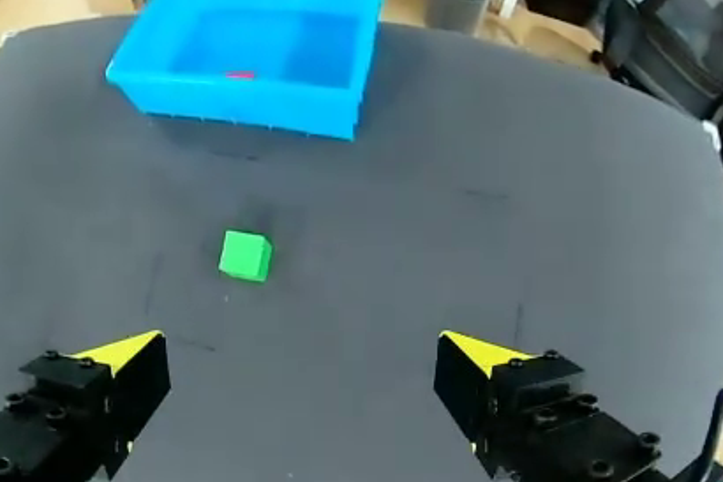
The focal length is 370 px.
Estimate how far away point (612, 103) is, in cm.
30.9
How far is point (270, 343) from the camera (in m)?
0.264
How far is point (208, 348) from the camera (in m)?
0.265
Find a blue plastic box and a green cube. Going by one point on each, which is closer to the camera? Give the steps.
Blue plastic box: at (242, 41), depth ≈ 36.0 cm
Green cube: at (245, 253), depth ≈ 25.8 cm
Depths: 25.8 < 36.0
Answer: green cube
